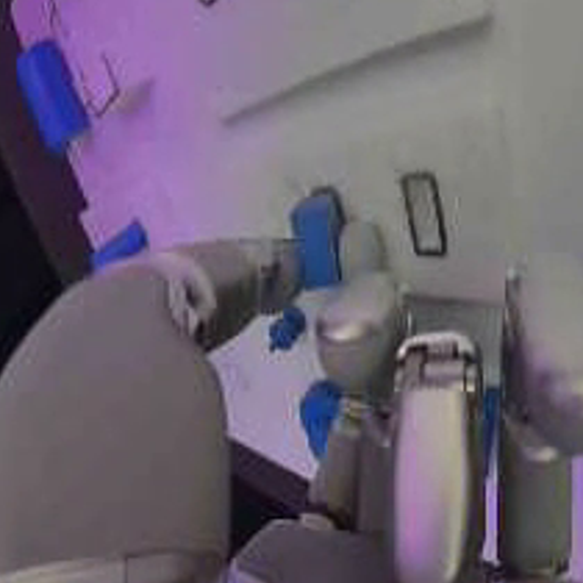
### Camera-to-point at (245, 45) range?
In this image, the depth of the point at (245, 45) is roughly 4.8 inches.

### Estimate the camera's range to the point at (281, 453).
Measured from the camera, the point at (281, 453) is 12.7 inches away.

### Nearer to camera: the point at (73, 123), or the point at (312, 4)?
In the comparison between the point at (73, 123) and the point at (312, 4), the closer to the camera is the point at (312, 4).

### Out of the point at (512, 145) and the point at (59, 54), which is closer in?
Depth-wise, of the point at (512, 145) and the point at (59, 54), the nearer is the point at (512, 145).

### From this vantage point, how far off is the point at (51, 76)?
The camera is separated from the point at (51, 76) by 8.1 inches.

